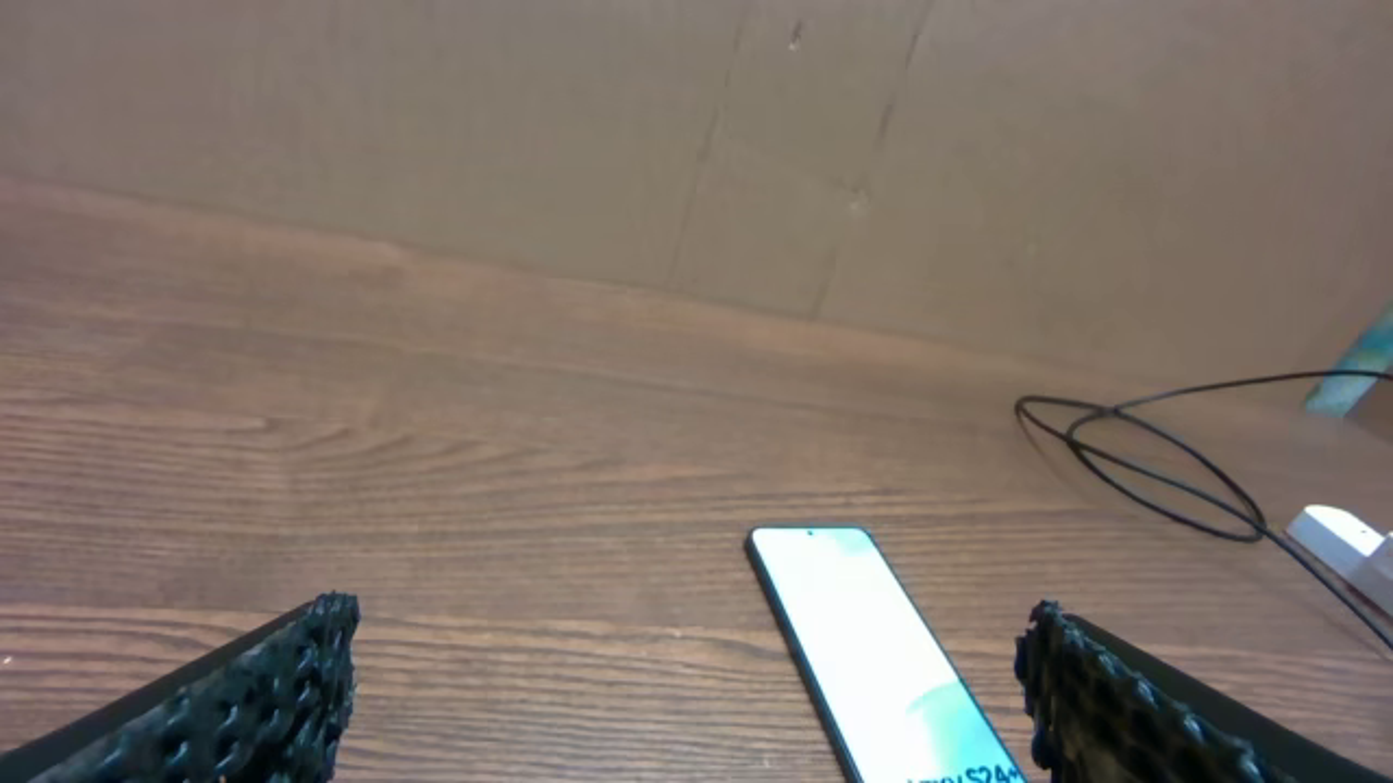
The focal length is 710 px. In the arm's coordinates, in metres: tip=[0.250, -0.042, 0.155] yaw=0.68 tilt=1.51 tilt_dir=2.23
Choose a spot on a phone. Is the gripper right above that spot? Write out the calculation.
Phone: at (910, 731)
Going straight down, the gripper lands: below the picture
Error right in the picture: about 0.137 m
Error up in the picture: about 0.114 m
Picture right, in the arm's axes = (cos(yaw), sin(yaw)) = (cos(0.68), sin(0.68)) = (0.778, 0.629)
Picture up, in the arm's axes = (-sin(yaw), cos(yaw)) = (-0.629, 0.778)
Move = error right * picture right + error up * picture up = 0.137 * (0.778, 0.629) + 0.114 * (-0.629, 0.778) = (0.035, 0.175) m
Goal = tip + move = (0.250, -0.042) + (0.035, 0.175) = (0.285, 0.133) m
Distance to move = sqrt(0.035^2 + 0.175^2) = 0.178 m
Lined up (within 0.02 m)? 0.178 >= 0.02, so no
